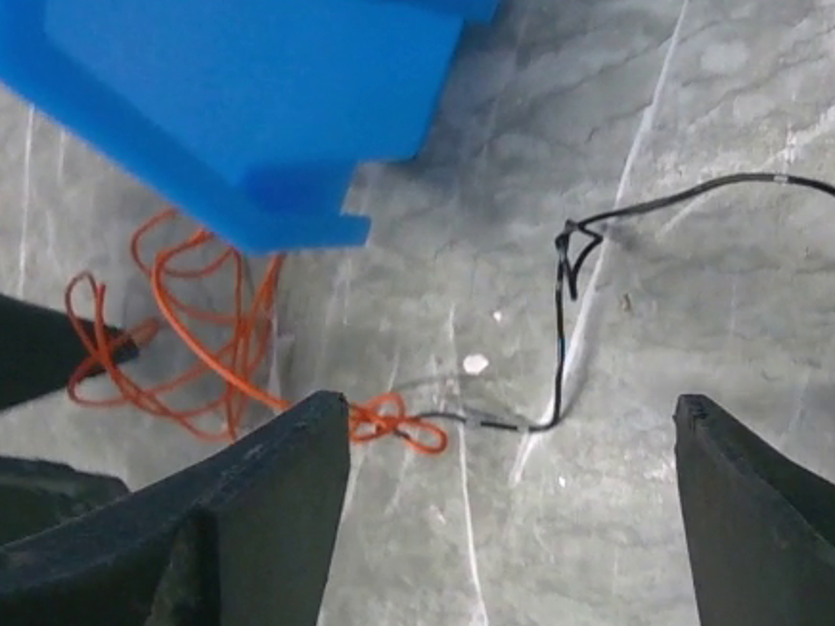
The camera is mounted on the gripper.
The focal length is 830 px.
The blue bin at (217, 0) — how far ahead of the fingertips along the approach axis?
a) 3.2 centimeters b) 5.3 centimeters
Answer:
b) 5.3 centimeters
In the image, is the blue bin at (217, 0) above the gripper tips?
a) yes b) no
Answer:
a) yes
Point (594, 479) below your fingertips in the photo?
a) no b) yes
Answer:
b) yes
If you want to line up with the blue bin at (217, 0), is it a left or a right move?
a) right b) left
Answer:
b) left
